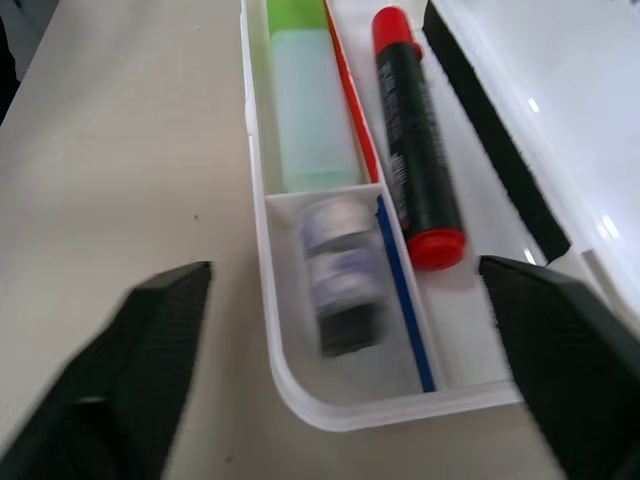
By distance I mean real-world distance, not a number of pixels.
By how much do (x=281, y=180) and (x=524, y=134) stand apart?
0.090m

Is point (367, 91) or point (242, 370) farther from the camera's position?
point (367, 91)

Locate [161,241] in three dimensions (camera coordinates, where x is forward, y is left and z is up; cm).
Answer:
(12.5, 4.9, 0.0)

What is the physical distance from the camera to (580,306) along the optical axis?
66 mm

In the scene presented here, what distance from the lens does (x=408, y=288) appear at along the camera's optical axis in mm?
114

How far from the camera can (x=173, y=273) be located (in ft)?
0.278

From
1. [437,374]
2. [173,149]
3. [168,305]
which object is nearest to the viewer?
[168,305]

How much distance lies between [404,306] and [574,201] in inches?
2.70

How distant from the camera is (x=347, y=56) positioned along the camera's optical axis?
0.178m

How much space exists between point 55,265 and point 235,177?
6.3 centimetres

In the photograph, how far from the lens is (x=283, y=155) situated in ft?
0.456

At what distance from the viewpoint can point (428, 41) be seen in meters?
0.183

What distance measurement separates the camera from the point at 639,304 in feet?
0.356

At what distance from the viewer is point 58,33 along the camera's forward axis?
0.582ft

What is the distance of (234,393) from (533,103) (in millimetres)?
145

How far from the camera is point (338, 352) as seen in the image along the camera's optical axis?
10.5 centimetres

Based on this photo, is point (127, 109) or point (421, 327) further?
point (127, 109)

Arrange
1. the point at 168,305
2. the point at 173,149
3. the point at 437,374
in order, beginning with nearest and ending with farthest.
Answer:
1. the point at 168,305
2. the point at 437,374
3. the point at 173,149

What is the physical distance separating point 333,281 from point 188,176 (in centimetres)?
6.8

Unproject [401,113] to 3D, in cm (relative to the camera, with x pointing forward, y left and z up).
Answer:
(14.2, -3.1, 4.6)

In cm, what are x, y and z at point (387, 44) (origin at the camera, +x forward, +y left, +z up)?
(16.1, -3.0, 8.0)

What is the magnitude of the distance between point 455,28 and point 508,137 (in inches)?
2.39

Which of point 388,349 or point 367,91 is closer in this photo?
point 388,349
